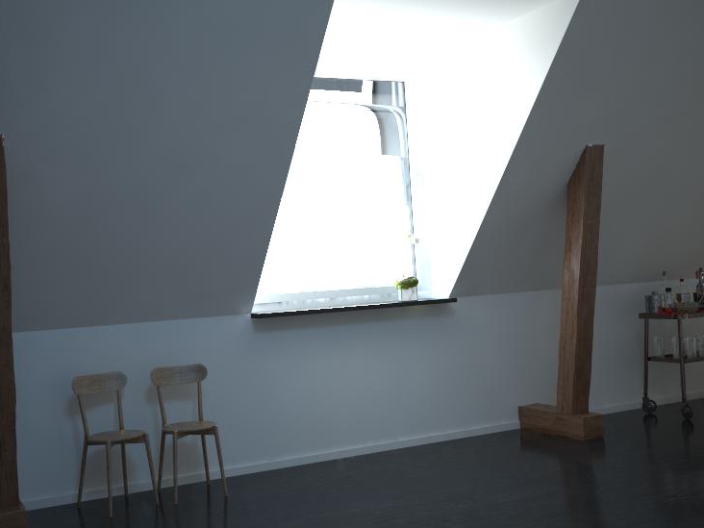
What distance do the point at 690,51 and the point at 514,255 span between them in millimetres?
1626

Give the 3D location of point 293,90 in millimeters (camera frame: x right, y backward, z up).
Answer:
(-290, -4232, 858)

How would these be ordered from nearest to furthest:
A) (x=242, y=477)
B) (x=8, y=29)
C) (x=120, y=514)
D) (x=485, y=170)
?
(x=8, y=29)
(x=120, y=514)
(x=242, y=477)
(x=485, y=170)

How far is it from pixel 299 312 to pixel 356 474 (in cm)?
101

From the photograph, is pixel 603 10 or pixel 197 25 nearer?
pixel 197 25

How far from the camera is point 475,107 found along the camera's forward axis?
5.45 m

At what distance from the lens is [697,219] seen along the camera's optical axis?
644 cm

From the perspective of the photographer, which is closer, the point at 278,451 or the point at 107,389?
the point at 107,389

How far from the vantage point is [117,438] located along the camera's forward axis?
4324 mm

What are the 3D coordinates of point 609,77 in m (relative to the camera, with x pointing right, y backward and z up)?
(1.50, -5.10, 1.09)

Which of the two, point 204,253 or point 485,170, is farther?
point 485,170

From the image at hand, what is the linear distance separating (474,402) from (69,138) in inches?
130

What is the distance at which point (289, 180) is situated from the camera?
71.5 feet

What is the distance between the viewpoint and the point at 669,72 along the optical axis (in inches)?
209

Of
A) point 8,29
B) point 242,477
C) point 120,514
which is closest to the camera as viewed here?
point 8,29

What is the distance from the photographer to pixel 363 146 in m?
11.6

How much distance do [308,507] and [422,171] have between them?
8.49 ft

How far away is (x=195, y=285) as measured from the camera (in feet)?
15.7

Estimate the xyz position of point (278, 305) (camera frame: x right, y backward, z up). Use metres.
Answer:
(-0.47, -5.41, -0.26)

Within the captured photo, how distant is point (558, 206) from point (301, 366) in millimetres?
1985

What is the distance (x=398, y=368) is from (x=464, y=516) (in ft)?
5.65

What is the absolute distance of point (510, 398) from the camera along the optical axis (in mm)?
6019

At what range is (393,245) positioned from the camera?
2234 cm
